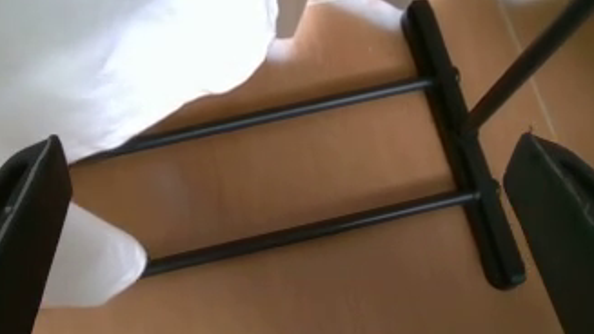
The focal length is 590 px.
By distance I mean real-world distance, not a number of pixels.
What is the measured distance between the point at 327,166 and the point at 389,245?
0.129 meters

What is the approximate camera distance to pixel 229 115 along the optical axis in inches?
31.61

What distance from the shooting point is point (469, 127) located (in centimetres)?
76.0

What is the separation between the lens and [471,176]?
772 millimetres

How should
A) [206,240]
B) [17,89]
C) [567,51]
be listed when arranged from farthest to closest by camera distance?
1. [567,51]
2. [206,240]
3. [17,89]

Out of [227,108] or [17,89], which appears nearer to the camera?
[17,89]

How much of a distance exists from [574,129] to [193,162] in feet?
1.677

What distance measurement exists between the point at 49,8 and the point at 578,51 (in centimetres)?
78.3

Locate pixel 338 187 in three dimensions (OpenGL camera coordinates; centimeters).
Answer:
(5.0, -2.7, -78.0)

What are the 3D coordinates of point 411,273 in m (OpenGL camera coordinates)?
(0.139, -0.132, -0.753)

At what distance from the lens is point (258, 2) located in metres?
0.407

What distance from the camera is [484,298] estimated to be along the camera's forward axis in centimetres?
74.9

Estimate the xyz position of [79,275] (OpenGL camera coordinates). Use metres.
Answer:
(-0.137, -0.068, -0.361)

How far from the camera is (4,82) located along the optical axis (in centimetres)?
30.6

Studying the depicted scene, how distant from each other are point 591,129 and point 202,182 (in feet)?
1.717

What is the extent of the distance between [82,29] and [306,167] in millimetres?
495

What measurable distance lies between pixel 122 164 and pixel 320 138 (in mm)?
263

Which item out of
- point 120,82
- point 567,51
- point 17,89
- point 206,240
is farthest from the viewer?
point 567,51

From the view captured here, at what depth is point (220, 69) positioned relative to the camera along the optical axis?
0.439 meters

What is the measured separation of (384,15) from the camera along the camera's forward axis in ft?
2.851

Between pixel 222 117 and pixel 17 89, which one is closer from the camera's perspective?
pixel 17 89

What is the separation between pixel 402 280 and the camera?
2.459ft

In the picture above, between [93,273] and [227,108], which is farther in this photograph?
[227,108]
